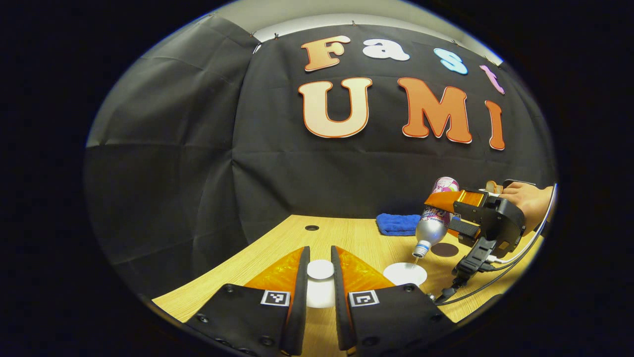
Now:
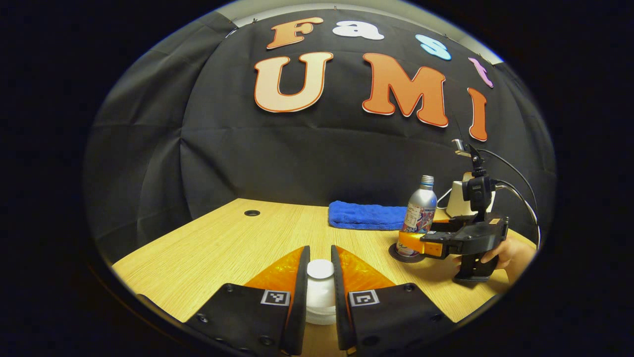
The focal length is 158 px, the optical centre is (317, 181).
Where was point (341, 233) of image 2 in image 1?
[392, 240]
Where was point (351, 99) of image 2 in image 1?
[392, 124]
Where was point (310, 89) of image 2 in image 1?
[357, 116]
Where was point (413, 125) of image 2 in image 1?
[443, 144]
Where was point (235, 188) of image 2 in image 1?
[289, 206]
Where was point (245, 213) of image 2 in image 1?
[306, 228]
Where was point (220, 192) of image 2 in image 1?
[274, 209]
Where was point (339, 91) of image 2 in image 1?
[381, 116]
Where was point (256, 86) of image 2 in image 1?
[304, 110]
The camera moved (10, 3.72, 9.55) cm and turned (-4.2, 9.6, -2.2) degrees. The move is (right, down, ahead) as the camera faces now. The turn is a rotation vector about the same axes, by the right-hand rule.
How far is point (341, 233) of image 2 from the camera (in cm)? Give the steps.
In image 1: (392, 240)
Lens distortion: too large to triangulate
Depth by eye ≈ 42.3 cm
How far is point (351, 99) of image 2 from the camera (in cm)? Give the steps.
In image 1: (392, 124)
Lens distortion: too large to triangulate
Depth by eye ≈ 48.3 cm
